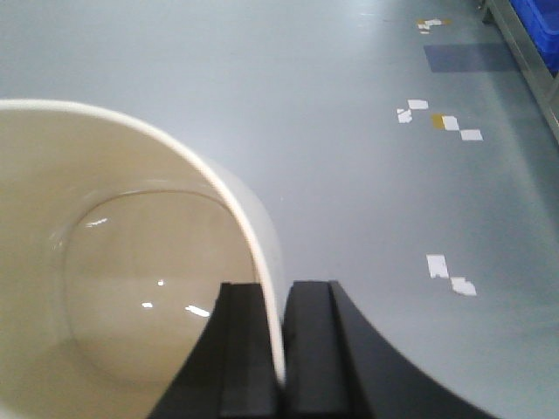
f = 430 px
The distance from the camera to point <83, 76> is 1.87 m.
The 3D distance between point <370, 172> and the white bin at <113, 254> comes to 1.28 m.
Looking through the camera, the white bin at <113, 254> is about 0.18 m away.
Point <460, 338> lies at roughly 1.05 m from the camera.
